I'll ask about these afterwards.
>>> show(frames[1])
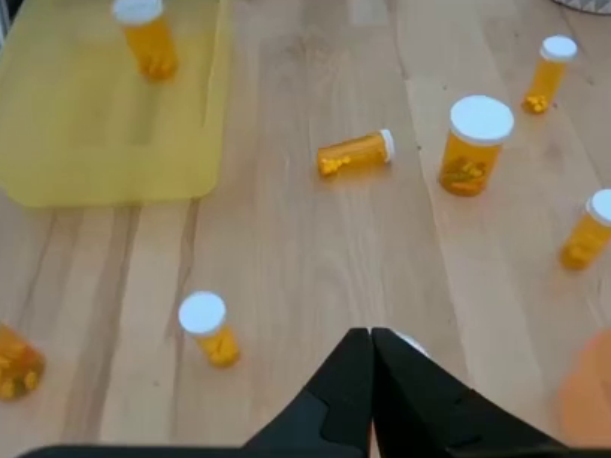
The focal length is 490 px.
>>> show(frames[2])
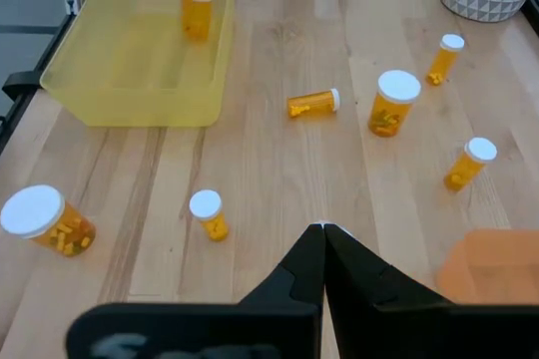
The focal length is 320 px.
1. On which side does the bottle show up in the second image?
left
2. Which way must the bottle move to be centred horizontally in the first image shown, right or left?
left
